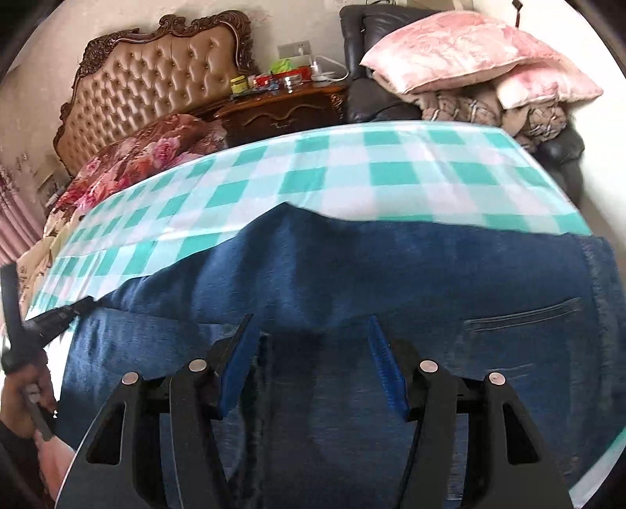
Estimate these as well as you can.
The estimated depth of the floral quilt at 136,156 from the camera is 73.6 centimeters.
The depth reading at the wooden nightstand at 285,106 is 84.7 centimeters.
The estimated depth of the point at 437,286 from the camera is 15.0 centimeters.
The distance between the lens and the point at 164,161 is 81.8 centimeters.
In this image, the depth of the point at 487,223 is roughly 18.9 centimeters.
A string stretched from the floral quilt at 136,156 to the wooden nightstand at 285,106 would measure 66.6 centimeters.
